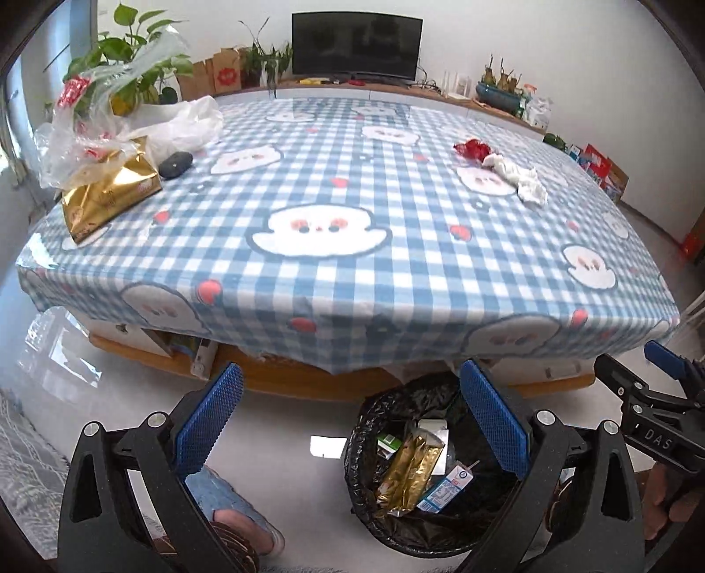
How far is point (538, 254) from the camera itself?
24.4cm

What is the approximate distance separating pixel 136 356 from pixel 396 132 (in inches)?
27.10

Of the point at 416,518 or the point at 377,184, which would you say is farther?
the point at 416,518

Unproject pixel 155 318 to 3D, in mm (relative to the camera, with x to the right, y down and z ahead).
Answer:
(-208, 31, 235)

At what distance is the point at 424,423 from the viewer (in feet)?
1.518

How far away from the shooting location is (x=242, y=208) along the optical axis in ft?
0.847

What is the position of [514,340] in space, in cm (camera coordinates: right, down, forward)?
(15.8, 4.9, 22.3)

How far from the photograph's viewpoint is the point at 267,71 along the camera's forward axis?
110.7 cm

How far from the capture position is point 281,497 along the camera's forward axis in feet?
1.429

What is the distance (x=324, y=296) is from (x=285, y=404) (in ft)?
1.543

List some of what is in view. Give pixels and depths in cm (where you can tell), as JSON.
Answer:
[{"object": "bin", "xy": [366, 445], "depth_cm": 30.9}, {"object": "gold bag", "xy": [106, 194]}, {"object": "monitor", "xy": [355, 44]}]

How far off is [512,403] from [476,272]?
0.546ft

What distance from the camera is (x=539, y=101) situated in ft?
3.451

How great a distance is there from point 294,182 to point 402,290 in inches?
7.19

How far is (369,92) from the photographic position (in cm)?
120.4

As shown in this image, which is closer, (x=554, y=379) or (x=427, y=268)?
(x=427, y=268)

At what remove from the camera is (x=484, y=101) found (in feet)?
4.038
